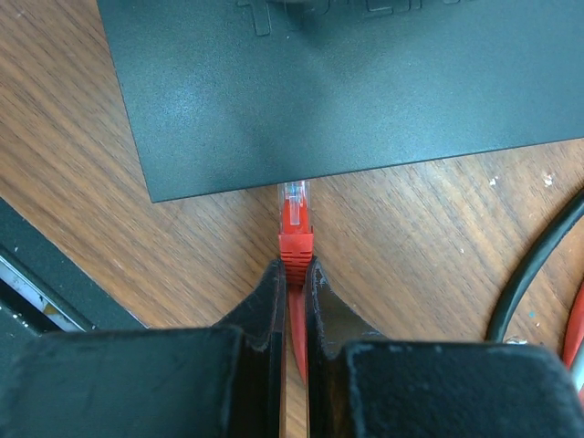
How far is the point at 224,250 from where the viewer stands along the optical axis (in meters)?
0.151

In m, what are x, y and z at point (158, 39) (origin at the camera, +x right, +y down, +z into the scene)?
(-0.041, -0.054, 0.103)

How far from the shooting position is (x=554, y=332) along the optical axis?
16.2 cm

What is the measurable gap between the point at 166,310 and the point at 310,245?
75 millimetres

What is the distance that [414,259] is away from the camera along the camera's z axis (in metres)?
0.152

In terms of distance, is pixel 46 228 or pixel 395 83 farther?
pixel 46 228

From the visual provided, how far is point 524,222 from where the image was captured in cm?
14.6

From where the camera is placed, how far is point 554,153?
0.453ft

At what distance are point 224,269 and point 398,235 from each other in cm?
7.4

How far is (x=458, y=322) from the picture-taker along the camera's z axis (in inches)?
6.32

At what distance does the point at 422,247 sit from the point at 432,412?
0.416ft

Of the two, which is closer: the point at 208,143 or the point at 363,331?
the point at 363,331

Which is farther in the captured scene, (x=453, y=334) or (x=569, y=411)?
(x=453, y=334)

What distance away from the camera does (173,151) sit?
0.113m

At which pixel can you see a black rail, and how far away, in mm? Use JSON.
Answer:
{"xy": [36, 265], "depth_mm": 172}

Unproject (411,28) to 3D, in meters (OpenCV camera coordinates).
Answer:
(0.032, -0.056, 0.102)

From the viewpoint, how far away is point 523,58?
0.105 metres

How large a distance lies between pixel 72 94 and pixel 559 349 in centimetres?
23.4

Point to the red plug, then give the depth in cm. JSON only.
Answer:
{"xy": [294, 224], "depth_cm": 13.3}
